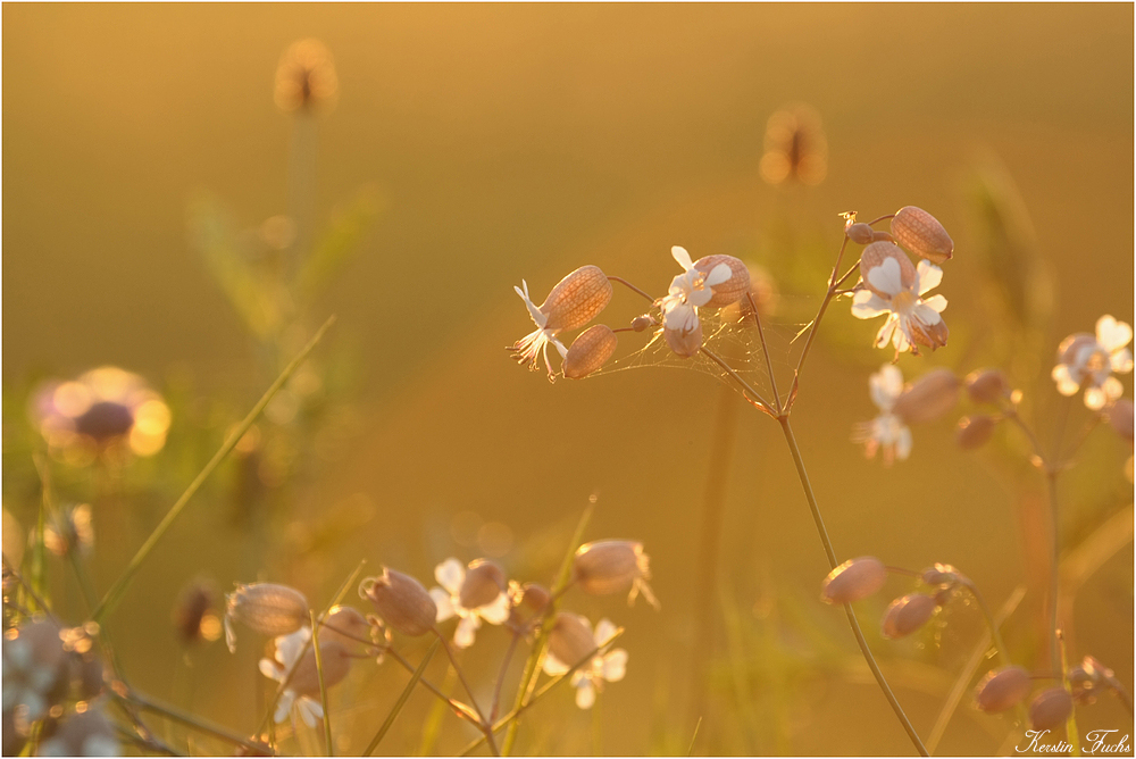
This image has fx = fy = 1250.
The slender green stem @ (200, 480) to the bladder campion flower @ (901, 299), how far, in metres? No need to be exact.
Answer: About 0.13 meters apart.
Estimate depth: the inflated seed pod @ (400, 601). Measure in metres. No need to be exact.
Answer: 0.22 meters or so.
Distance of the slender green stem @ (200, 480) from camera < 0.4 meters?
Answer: Yes
